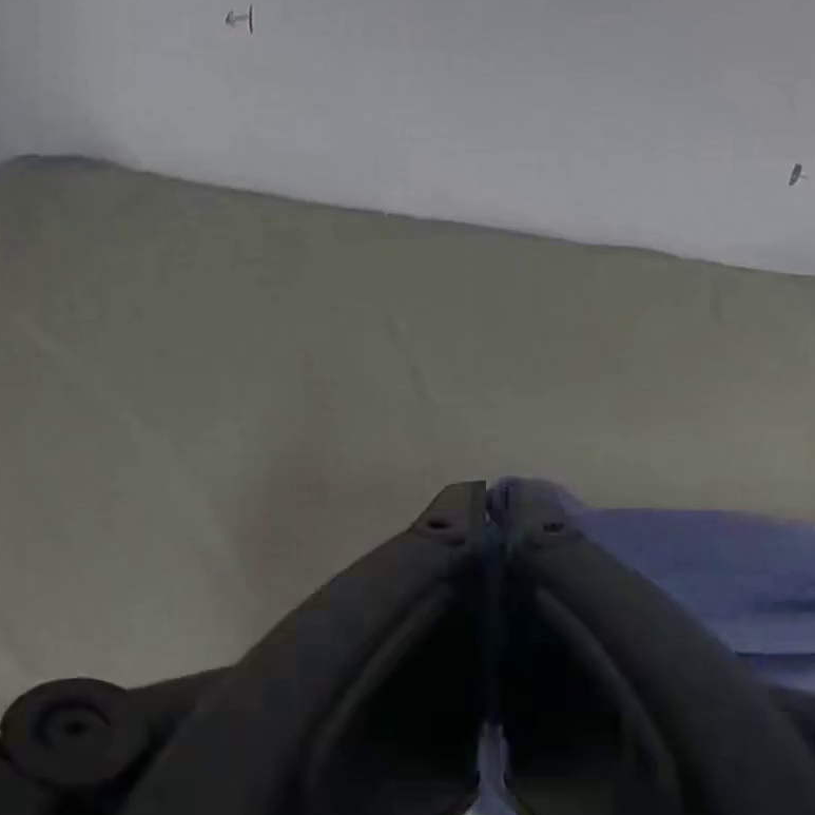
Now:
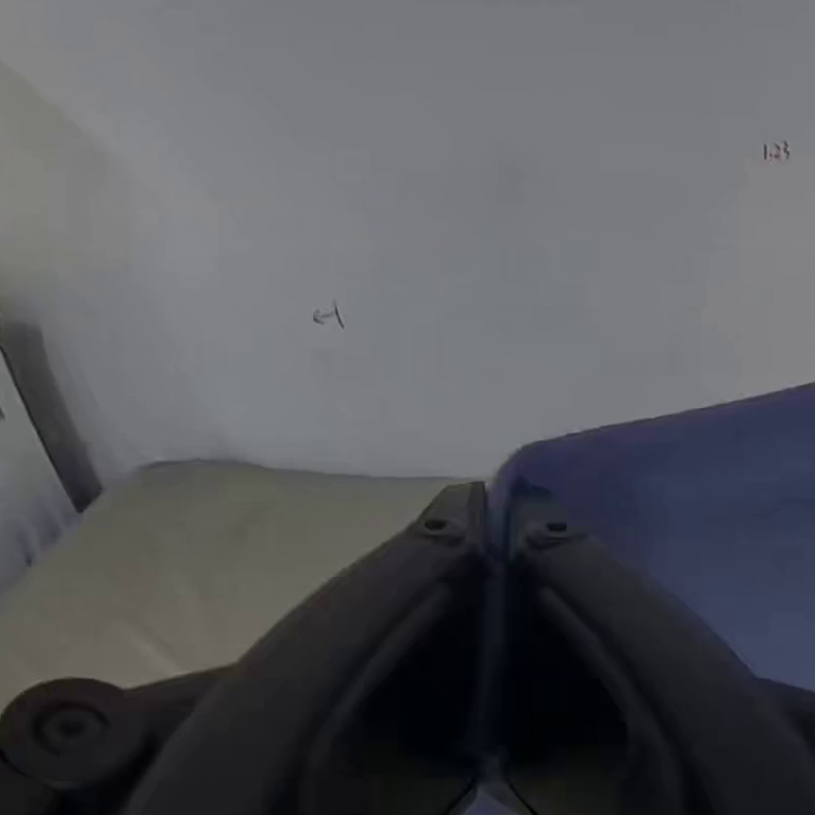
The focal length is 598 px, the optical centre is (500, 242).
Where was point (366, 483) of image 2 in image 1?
[236, 193]
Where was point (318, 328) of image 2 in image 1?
[229, 28]
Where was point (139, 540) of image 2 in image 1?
[8, 215]
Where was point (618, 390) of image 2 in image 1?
[490, 147]
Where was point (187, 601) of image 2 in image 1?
[49, 268]
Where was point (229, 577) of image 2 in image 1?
[94, 251]
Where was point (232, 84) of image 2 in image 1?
out of view
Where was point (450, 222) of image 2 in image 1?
out of view
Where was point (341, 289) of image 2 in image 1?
out of view
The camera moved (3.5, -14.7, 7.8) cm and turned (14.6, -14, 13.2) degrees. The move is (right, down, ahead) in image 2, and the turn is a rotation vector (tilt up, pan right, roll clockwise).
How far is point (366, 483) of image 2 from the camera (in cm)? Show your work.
In image 1: (236, 193)
Lens distortion: too large to triangulate
Estimated depth: about 87.2 cm
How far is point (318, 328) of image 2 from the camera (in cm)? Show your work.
In image 1: (229, 28)
Lens distortion: too large to triangulate
Estimated depth: about 83.8 cm
